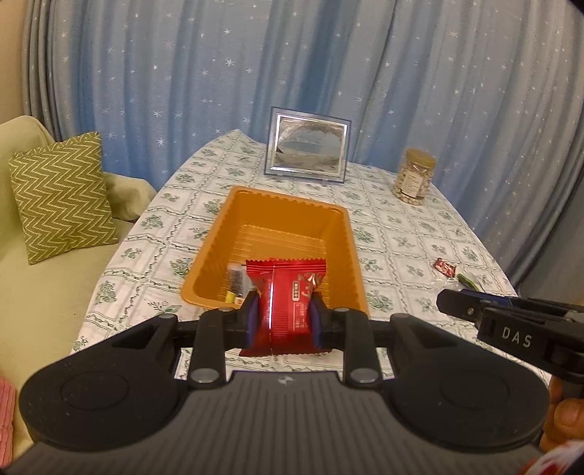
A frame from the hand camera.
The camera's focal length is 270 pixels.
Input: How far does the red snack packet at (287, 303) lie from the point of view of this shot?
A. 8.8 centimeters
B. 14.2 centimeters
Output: B.
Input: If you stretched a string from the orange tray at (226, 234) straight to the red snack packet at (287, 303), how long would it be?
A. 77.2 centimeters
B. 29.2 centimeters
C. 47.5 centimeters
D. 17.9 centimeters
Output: B.
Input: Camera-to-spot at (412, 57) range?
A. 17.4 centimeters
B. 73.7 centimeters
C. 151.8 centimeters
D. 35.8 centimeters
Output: B.
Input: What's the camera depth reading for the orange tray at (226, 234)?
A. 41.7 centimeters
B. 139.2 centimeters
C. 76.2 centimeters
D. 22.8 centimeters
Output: A.
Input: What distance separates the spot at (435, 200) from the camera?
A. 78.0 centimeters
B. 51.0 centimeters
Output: A.
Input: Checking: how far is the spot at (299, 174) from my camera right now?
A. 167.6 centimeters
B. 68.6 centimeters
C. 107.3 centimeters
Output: B.
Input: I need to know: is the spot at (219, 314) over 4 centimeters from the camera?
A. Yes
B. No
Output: A.
